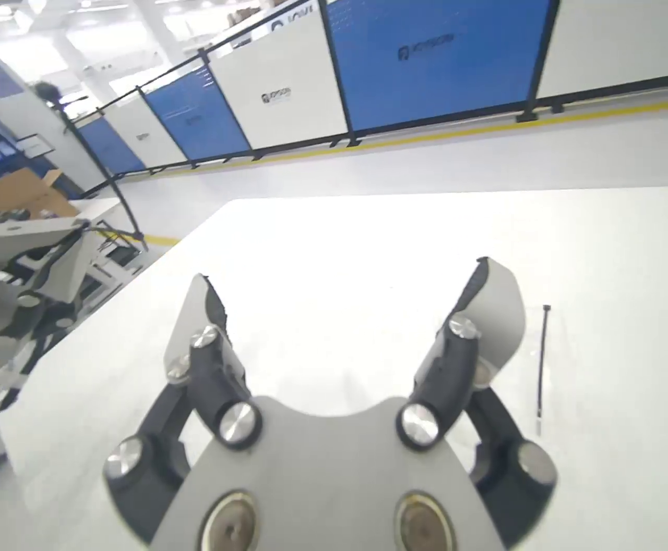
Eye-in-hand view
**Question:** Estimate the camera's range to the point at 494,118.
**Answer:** It's roughly 186.1 centimeters from the lens.

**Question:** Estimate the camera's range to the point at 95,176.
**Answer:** It's roughly 381.6 centimeters from the lens.

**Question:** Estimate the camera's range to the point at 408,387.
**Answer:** It's roughly 23.1 centimeters from the lens.

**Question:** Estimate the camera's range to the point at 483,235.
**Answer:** It's roughly 32.7 centimeters from the lens.

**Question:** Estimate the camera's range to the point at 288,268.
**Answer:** It's roughly 39.9 centimeters from the lens.

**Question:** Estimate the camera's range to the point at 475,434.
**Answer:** It's roughly 19.4 centimeters from the lens.

